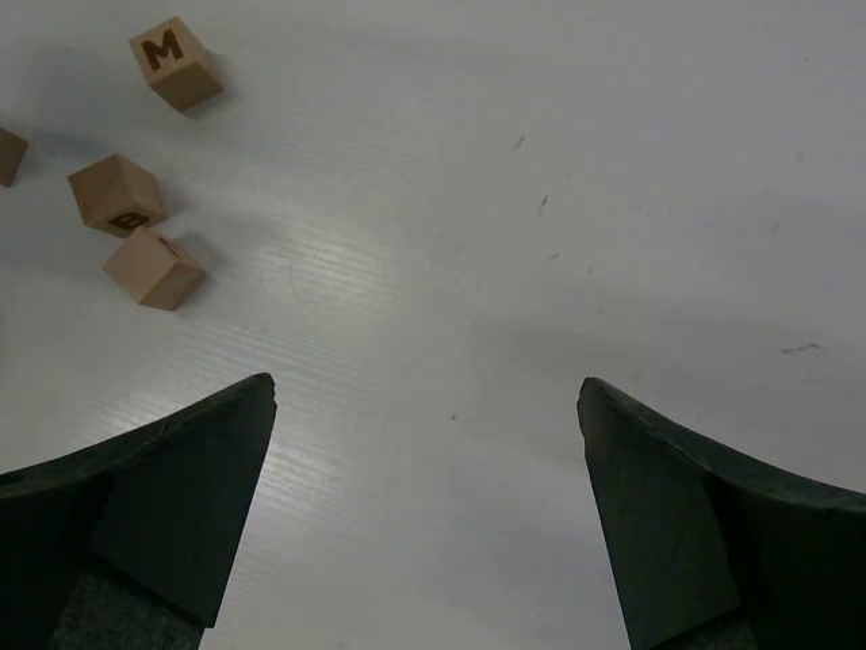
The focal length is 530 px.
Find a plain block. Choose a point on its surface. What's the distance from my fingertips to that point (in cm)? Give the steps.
Where the fingertips would meet: pixel (425, 388), depth ≈ 14.9 cm
Plain block: pixel (118, 199), depth ≈ 27.0 cm
Ahead = object depth - fingertip depth = 27.0 - 14.9 = 12.1 cm
Right of the fingertips ≈ -16.2 cm
Down from the fingertips ≈ -8.1 cm
Straight-line distance = √(ahead² + right² + down²) = √(12.1² + (-16.2)² + (-8.1)²) = 21.8 cm
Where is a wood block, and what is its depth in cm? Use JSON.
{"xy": [176, 64], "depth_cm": 27.4}
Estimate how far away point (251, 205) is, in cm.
29.4
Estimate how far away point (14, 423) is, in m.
0.292
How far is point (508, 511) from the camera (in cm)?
26.8
